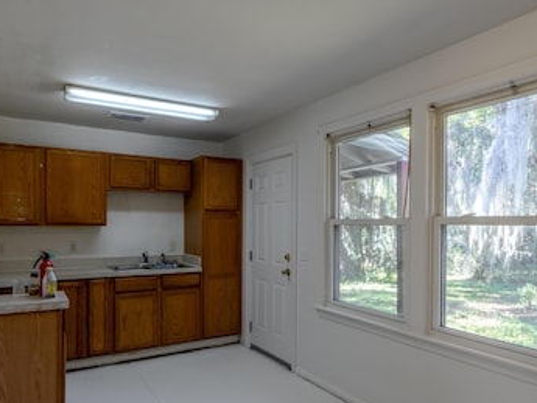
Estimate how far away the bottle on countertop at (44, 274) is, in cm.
269.1
